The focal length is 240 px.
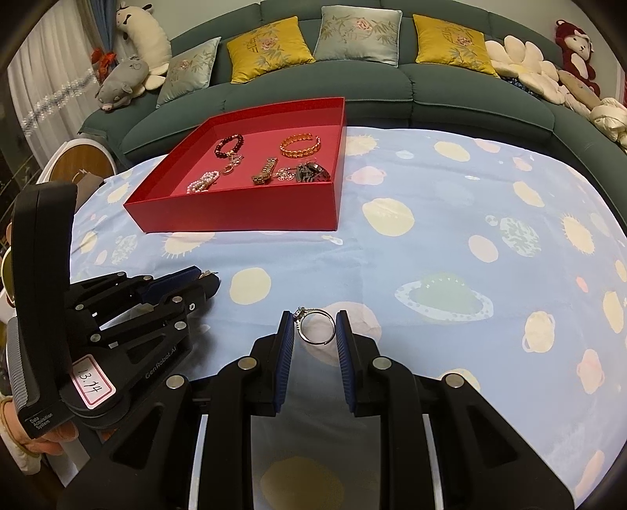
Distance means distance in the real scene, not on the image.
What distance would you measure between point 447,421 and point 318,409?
85 millimetres

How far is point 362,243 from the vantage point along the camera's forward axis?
0.189 meters

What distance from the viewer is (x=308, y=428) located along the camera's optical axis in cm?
11.1

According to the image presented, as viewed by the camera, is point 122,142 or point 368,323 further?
point 122,142

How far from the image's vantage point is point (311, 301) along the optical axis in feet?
0.538

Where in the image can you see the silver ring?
[316, 326]

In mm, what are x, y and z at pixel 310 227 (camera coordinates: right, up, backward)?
(-3, 22, -202)

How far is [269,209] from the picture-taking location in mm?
192

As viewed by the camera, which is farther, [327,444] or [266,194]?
[266,194]

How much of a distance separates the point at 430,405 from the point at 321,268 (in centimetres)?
12.8

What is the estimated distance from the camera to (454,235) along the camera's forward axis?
0.181m

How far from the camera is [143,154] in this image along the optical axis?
91.9 cm

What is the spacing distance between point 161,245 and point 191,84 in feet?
4.152

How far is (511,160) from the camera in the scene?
24.3 centimetres

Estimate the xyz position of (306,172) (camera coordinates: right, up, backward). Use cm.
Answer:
(-0.8, 8.7, -24.7)

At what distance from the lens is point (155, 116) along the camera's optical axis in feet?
2.878

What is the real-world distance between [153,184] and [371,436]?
1.125 ft

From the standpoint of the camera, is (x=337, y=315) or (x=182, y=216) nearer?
(x=337, y=315)
